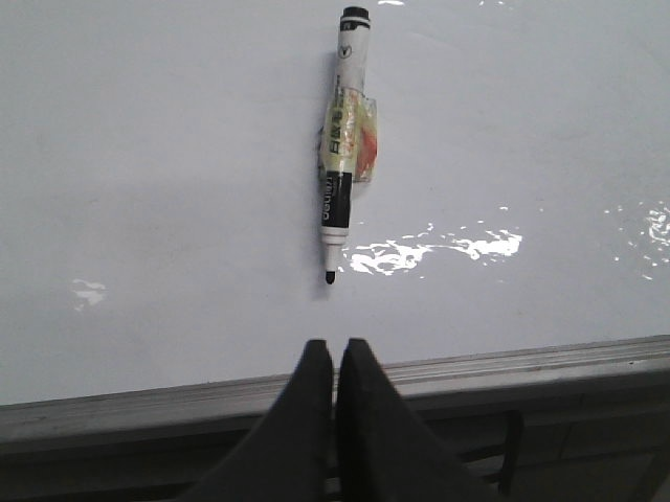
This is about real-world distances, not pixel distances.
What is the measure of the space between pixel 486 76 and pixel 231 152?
0.474ft

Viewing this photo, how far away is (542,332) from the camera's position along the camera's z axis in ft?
0.932

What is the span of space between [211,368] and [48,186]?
13.0 centimetres

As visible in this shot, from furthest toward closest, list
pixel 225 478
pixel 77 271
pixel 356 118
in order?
pixel 77 271 > pixel 356 118 > pixel 225 478

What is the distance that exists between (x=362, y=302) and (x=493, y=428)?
180mm

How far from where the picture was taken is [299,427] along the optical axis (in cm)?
7.7

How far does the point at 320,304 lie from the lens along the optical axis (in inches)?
11.02

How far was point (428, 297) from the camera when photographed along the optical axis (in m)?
0.282

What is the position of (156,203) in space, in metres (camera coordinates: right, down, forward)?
(-0.096, -0.014, 0.277)

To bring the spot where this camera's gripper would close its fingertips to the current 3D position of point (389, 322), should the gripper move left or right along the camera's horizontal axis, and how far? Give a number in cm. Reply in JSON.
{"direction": "right", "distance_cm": 3.0}

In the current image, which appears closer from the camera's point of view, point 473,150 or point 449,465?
point 449,465

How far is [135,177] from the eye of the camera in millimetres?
277

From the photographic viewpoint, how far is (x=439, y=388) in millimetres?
278

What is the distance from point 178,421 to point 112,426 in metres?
0.034

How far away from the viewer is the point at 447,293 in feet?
0.926

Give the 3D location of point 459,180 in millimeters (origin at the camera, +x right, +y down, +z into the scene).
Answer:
(67, -27, 283)

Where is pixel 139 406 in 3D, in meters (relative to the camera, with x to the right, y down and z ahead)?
(-0.104, 0.093, 0.275)

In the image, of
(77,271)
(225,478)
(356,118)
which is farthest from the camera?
(77,271)

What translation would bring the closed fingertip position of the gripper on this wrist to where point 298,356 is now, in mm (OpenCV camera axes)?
(-20, 35, 163)

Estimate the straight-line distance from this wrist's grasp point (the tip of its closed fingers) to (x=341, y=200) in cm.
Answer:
14.8

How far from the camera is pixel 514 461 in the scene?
41.2 centimetres

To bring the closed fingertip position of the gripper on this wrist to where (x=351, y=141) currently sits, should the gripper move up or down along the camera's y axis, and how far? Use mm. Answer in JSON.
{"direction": "up", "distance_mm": 77}

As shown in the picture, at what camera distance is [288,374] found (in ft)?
0.916

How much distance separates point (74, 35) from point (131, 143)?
2.53 inches

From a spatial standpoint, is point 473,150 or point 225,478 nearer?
point 225,478

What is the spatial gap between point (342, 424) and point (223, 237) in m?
0.194

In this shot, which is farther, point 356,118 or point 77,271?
point 77,271
